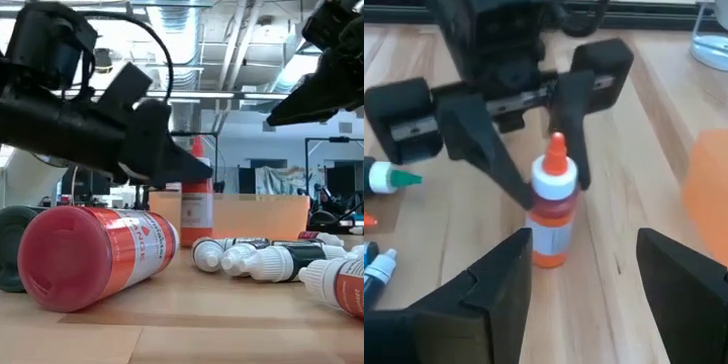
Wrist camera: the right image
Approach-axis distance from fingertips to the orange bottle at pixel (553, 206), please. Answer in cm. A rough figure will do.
Approx. 9 centimetres
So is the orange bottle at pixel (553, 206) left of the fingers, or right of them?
Left
